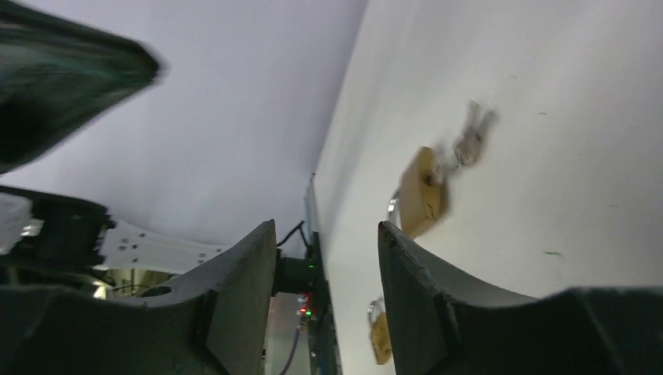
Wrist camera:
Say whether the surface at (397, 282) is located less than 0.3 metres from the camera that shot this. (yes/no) yes
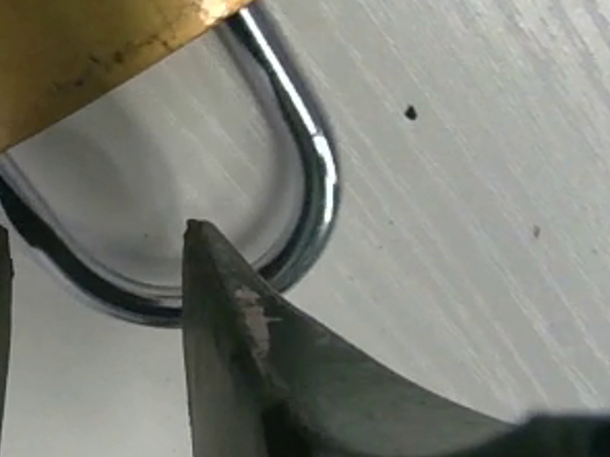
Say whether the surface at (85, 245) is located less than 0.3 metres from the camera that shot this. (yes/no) yes
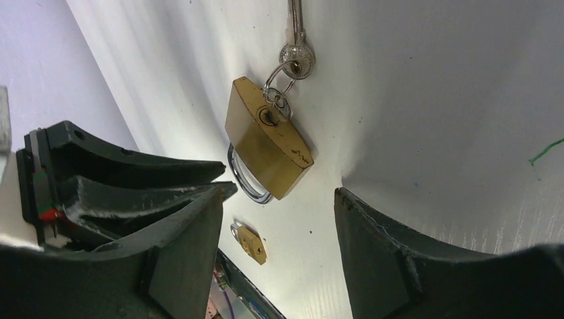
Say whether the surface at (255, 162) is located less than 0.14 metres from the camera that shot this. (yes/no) no
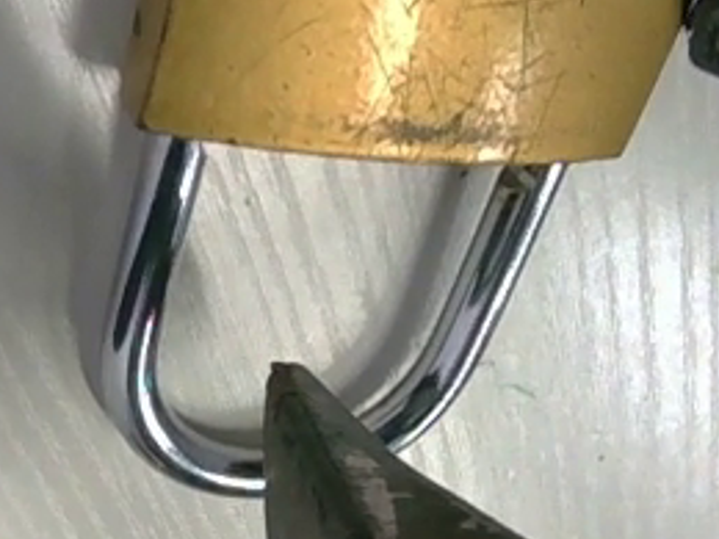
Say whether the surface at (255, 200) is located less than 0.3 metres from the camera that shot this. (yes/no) yes
